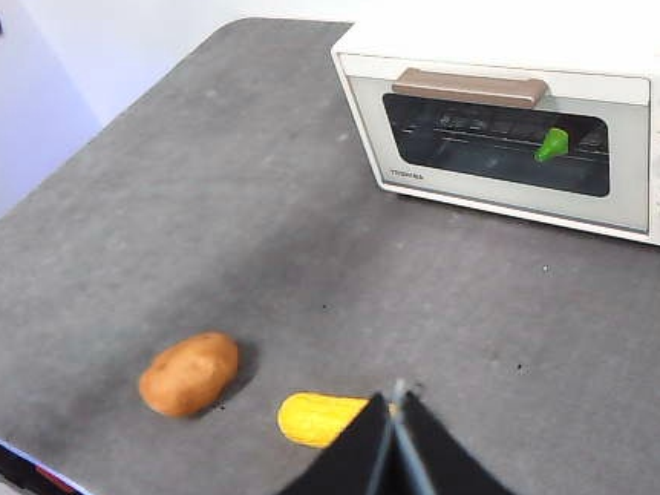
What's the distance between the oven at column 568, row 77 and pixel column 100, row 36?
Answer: 49.4 in
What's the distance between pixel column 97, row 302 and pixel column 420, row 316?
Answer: 15.3 in
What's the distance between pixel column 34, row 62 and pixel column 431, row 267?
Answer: 51.4 in
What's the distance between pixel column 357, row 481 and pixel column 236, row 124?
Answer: 37.2 in
